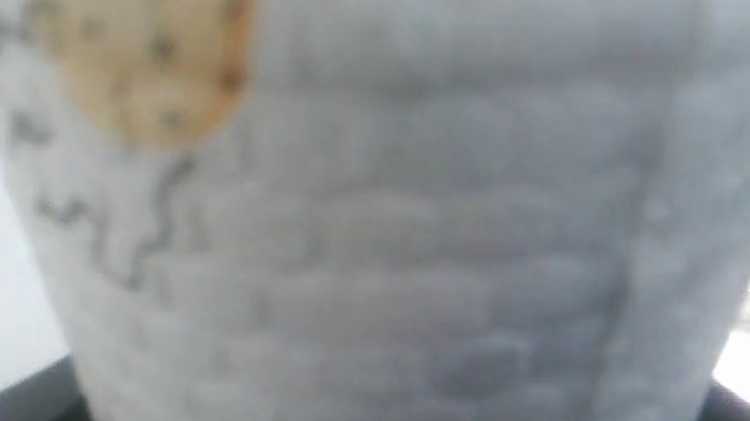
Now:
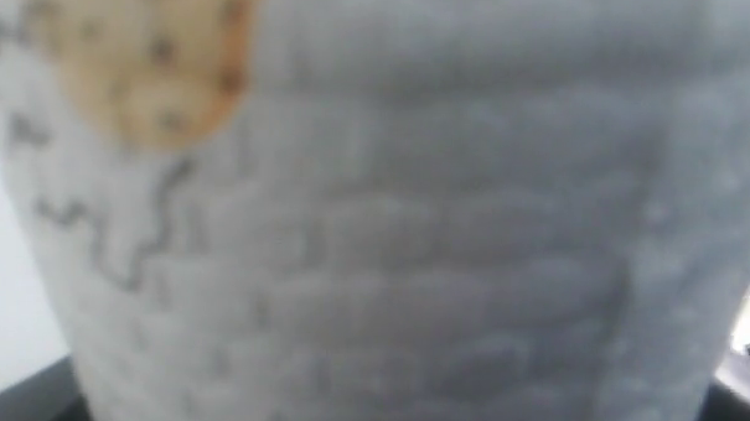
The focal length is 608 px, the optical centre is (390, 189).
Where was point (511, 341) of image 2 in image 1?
moved
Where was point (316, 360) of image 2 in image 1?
moved
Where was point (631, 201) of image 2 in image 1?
moved
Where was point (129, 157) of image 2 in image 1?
moved
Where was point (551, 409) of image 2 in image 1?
moved
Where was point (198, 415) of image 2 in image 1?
moved
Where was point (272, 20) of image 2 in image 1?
moved
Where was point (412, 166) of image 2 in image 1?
moved
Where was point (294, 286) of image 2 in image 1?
moved
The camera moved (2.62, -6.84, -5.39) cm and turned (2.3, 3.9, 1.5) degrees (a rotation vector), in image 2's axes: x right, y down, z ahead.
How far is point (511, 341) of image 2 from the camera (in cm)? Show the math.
Match in image 1: it moved, so can't triangulate
Estimated depth ~ 5.7 cm
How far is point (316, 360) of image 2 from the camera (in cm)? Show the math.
Match in image 1: it moved, so can't triangulate
Estimated depth ~ 5.7 cm
